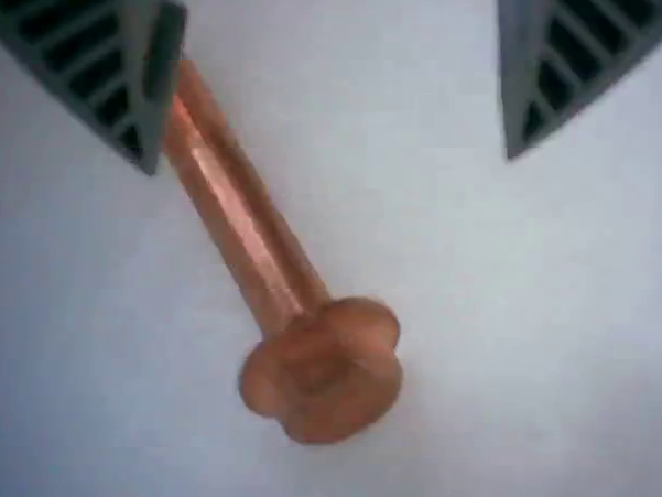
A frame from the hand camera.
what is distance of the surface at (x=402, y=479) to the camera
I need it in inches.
Roughly 7.3 inches.

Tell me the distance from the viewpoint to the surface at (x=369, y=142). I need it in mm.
Roughly 133 millimeters.

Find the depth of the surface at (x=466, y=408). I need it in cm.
Roughly 17.2 centimeters.

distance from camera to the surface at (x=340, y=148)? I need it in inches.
Roughly 5.3 inches.

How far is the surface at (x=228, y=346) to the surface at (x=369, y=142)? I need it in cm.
Roughly 7.8 centimeters.

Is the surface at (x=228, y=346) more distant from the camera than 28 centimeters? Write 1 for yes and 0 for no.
0

